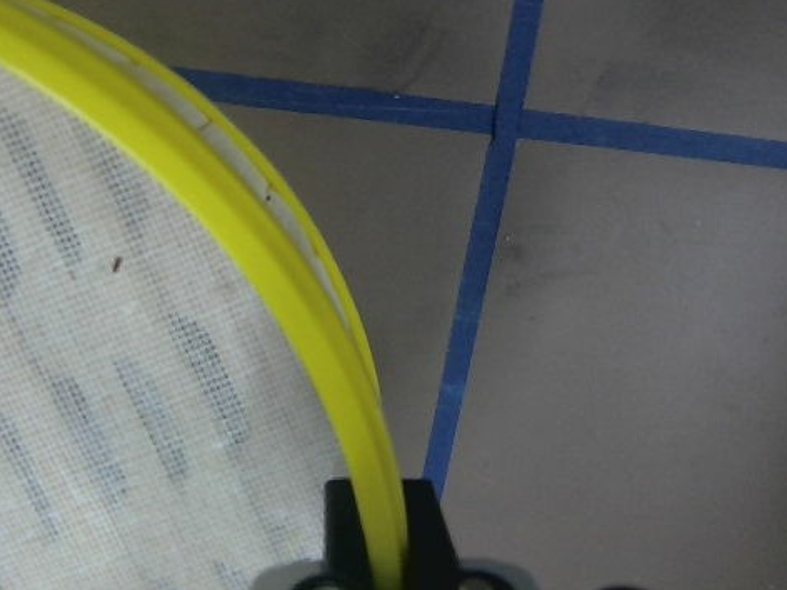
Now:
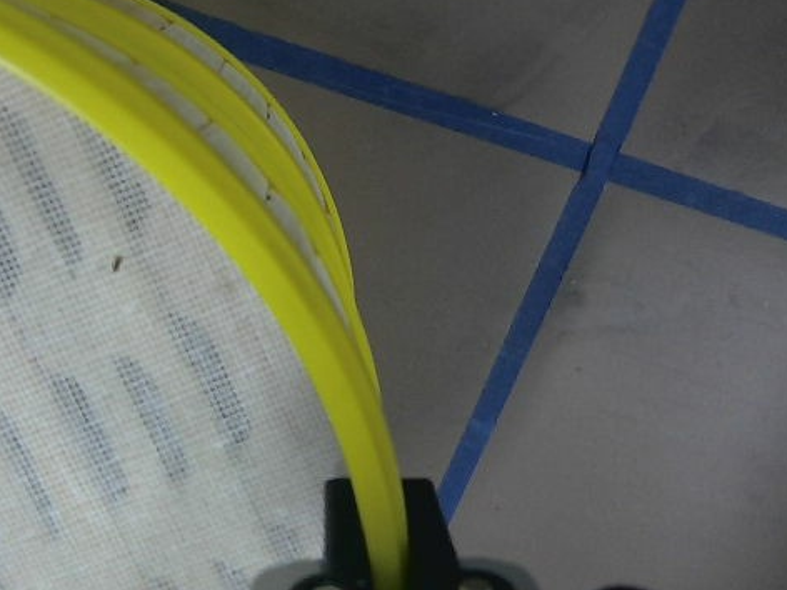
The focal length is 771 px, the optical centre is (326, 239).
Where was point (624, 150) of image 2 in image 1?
[527, 106]
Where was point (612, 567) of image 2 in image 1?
[610, 499]
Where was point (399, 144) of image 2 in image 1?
[315, 142]
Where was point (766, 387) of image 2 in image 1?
[716, 301]
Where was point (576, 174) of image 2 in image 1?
[486, 137]
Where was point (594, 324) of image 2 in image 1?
[537, 273]
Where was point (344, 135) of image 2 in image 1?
[262, 144]
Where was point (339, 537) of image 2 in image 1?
on the gripper
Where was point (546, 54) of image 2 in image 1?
[432, 32]
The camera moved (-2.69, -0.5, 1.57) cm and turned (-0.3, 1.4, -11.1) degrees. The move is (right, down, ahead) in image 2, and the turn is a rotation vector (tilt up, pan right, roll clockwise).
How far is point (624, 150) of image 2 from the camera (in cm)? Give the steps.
Same point in image 1: (527, 106)
Lens distortion: small
Without the rotation = (527, 106) rotated by (0.3, -1.4, 11.1) degrees = (529, 142)
Parallax in x = 529 - 624 = -95 px
Pixels from centre = 529 - 326 = 203 px
Depth = (focal length * move right - pixels from centre * move ahead) / parallax = (771 * (-2.69) - 203 * 1.57) / (-95) = (-2073.99 - 318.71) / (-95) = -2392.7 / (-95) = 25.2 cm
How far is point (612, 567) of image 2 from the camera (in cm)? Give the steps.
Same point in image 1: (610, 499)
Lens distortion: small
Without the rotation = (610, 499) rotated by (0.3, -1.4, 11.1) degrees = (534, 540)
Parallax in x = 534 - 612 = -78 px
Pixels from centre = 534 - 326 = 208 px
Depth = (focal length * move right - pixels from centre * move ahead) / parallax = (771 * (-2.69) - 208 * 1.57) / (-78) = (-2073.99 - 326.56) / (-78) = -2400.55 / (-78) = 30.8 cm
